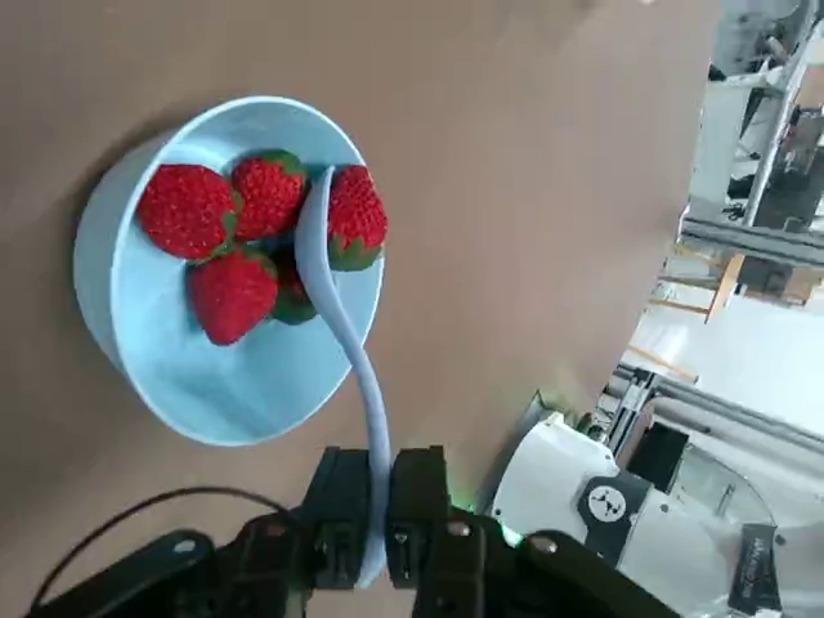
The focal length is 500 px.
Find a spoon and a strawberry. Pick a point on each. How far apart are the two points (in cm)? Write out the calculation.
Spoon: pixel (313, 224), depth ~ 17.8 cm
Strawberry: pixel (233, 289), depth ~ 17.9 cm
Gap in the image plane ~ 3.7 cm
Depth gap = 17.9 - 17.8 = 0.1 cm
Total distance = sqrt(gap in the image plane**2 + depth gap**2) = sqrt(3.7**2 + 0.1**2) = 3.7 cm
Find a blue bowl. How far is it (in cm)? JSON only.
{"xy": [241, 393], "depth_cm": 20.3}
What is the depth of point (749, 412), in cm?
134.4
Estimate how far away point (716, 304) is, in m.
2.692
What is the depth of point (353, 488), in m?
0.125
